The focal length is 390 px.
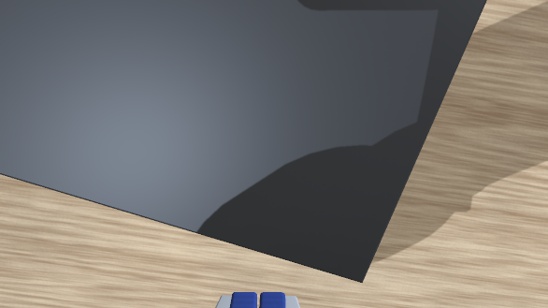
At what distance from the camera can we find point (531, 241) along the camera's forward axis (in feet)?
0.56

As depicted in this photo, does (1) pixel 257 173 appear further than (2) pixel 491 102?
No

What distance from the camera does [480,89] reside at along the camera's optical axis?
155mm

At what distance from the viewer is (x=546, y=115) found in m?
0.16

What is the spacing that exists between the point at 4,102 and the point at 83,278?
0.11m

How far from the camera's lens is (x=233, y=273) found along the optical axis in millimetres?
174

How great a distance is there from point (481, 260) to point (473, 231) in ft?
0.05

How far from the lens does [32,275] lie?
17.3cm

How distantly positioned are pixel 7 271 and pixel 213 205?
0.430 feet

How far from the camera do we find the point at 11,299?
0.578 ft

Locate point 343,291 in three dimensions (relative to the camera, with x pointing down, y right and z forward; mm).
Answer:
(63, 32, 177)

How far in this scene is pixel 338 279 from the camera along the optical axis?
0.17 metres

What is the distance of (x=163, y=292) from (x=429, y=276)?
0.396ft

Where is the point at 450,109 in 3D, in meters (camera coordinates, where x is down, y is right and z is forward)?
(-0.018, 0.072, 0.156)

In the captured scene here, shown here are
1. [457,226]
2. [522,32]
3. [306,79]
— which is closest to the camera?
[306,79]

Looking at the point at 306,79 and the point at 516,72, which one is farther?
the point at 516,72

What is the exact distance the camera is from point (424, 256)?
173 millimetres

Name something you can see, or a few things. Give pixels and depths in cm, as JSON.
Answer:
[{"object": "box", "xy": [226, 102], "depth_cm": 9.3}]
